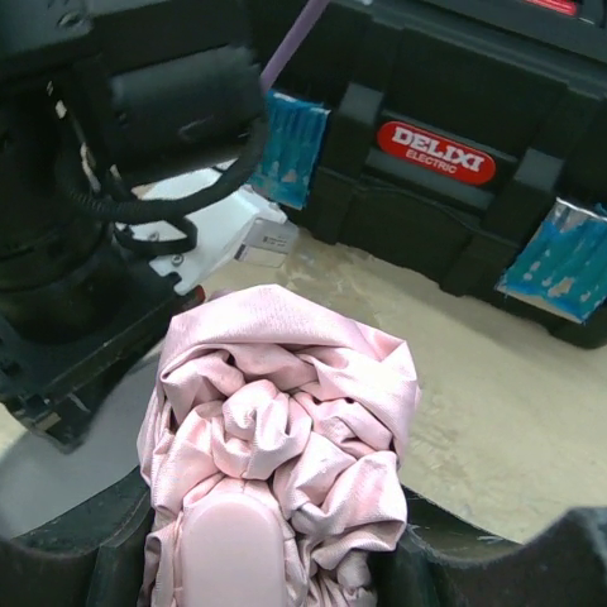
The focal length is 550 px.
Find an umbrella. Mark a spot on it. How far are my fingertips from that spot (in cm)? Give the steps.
Where the fingertips would meet: at (263, 446), depth ≈ 14.6 cm
Umbrella: at (283, 423), depth ≈ 8.7 cm
Ahead = object depth - fingertip depth = 8.7 - 14.6 = -5.9 cm
Right of the fingertips ≈ 0.4 cm
Down from the fingertips ≈ -1.8 cm
Distance = √(ahead² + right² + down²) = √((-5.9)² + 0.4² + (-1.8)²) = 6.2 cm
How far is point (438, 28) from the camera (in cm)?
31.5
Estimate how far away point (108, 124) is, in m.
0.161
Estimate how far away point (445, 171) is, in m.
0.364
